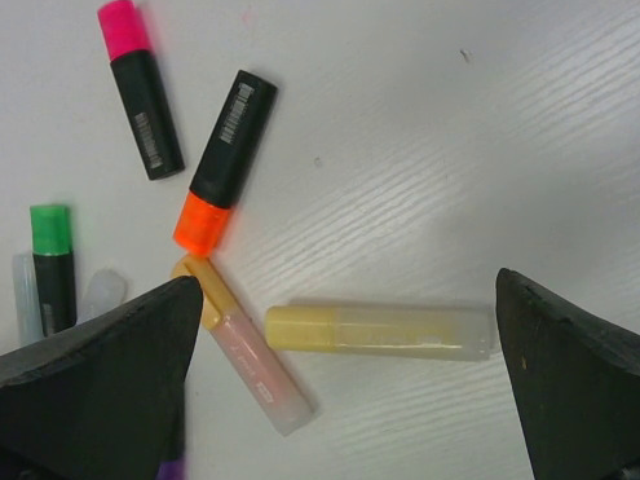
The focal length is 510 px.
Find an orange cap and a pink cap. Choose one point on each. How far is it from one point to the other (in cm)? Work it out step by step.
Orange cap: pixel (201, 223), depth ≈ 28.6 cm
Pink cap: pixel (120, 29), depth ≈ 29.4 cm
Gap across the image ≈ 12.3 cm
Depth gap = 29.4 − 28.6 = 0.8 cm
Total distance = √(gap across the image² + depth gap²) = √(12.3² + 0.8²) = 12.3 cm
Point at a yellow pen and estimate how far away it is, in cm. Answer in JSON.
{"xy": [382, 330], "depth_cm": 25.2}
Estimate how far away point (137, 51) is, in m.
0.293
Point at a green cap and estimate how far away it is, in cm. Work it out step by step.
Position in the image: (49, 227)
Opposite edges: (51, 205), (51, 255)
Size in pixels = 255 − 205 = 50 px
Actual size ≈ 3.4 cm
Depth = focal length × actual size / size in pixels = 510 × 3.4 / 50 = 34.7 cm
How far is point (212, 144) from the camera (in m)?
0.279
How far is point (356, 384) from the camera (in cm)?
27.6
